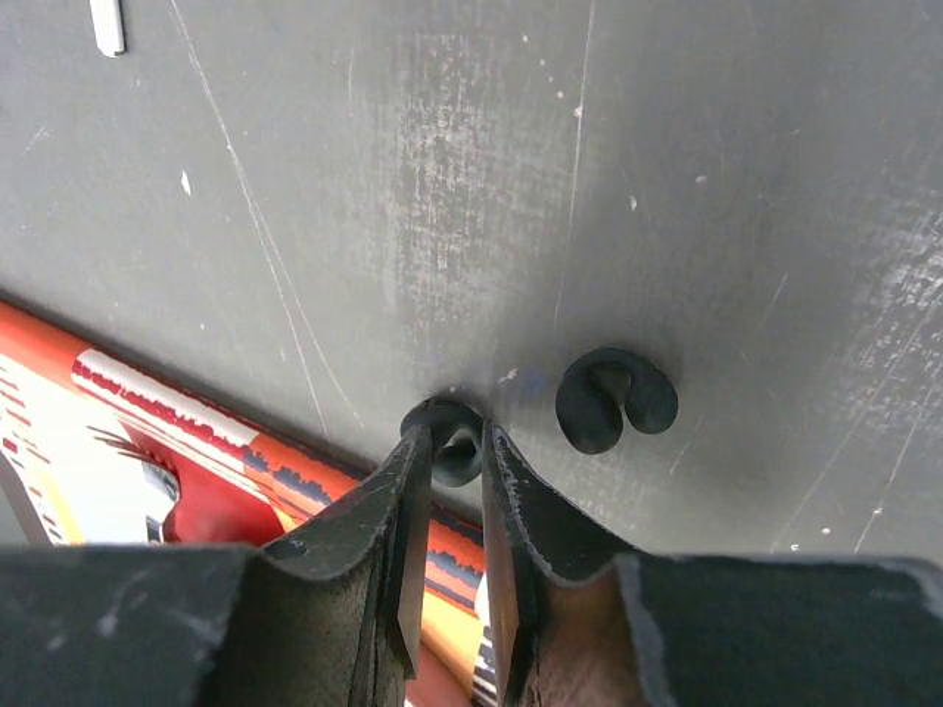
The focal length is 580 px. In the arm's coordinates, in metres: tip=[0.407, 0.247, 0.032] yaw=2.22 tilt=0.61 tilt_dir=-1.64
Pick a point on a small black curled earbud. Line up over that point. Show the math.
Small black curled earbud: at (442, 414)
Where the gripper would land: (468, 424)
Error right in the image ≈ -0.007 m
Error up in the image ≈ 0.002 m
Image right, in the arm's axes = (cos(yaw), sin(yaw)) = (cos(2.22), sin(2.22)) = (-0.605, 0.797)
Image up, in the arm's axes = (-sin(yaw), cos(yaw)) = (-0.797, -0.605)
Move = error right * image right + error up * image up = -0.007 * (-0.605, 0.797) + 0.002 * (-0.797, -0.605) = (0.003, -0.007) m
Goal = tip + move = (0.407, 0.247) + (0.003, -0.007) = (0.410, 0.240) m
Length of the move = sqrt(0.003^2 + (-0.007)^2) = 0.008 m
Lined up already (within 0.02 m)? 0.008 < 0.02, so yes
